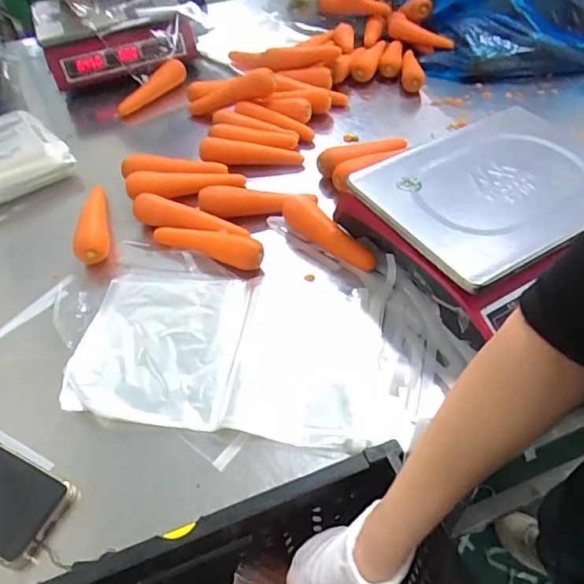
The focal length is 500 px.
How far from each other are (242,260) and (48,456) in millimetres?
310

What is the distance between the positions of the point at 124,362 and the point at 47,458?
0.122 meters

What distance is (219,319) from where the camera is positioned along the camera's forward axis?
0.599m

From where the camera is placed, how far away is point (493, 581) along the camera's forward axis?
111.7 centimetres

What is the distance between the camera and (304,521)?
460 millimetres

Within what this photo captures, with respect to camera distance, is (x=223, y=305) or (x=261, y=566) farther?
(x=223, y=305)

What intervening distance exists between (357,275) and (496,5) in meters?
0.680

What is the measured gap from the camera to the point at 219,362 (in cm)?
55.5

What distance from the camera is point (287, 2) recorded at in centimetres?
140.4

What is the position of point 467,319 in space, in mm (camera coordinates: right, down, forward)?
(178, 28, 506)

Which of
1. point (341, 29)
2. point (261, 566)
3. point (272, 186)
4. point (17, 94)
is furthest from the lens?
point (17, 94)

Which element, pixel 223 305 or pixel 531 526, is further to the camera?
pixel 531 526

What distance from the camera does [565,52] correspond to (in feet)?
3.101

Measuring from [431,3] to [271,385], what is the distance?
3.131 ft

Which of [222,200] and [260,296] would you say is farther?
[222,200]

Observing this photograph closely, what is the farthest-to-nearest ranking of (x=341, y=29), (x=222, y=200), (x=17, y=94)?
1. (x=17, y=94)
2. (x=341, y=29)
3. (x=222, y=200)

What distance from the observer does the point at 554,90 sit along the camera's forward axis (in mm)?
921

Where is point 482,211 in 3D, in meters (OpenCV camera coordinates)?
(0.211, -0.090, 0.554)

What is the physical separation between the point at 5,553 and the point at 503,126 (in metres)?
0.728

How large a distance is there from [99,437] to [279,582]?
0.229 m

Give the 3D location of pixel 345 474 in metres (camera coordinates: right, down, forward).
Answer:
(0.045, 0.156, 0.426)

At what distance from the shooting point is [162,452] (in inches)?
19.83

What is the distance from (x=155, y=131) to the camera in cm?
112.4
